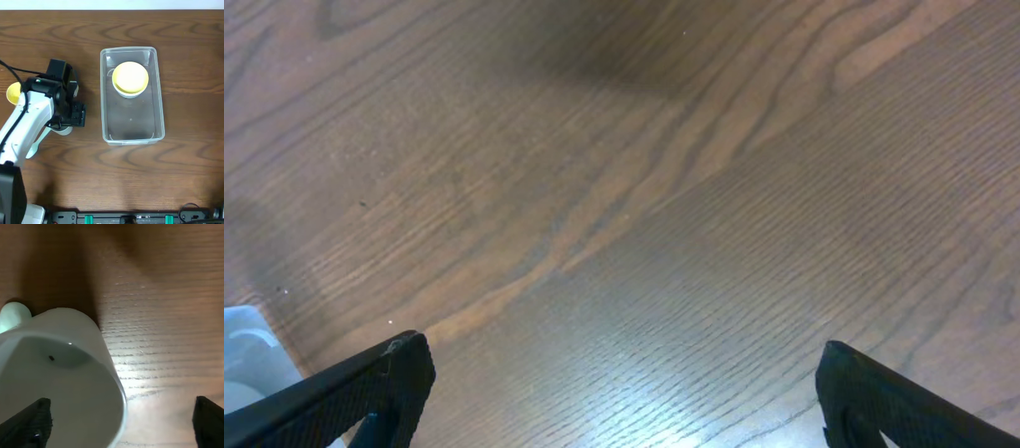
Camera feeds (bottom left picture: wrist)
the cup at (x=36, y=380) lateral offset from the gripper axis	Left: 5.7 centimeters.
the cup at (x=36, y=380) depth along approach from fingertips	4.5 centimeters.
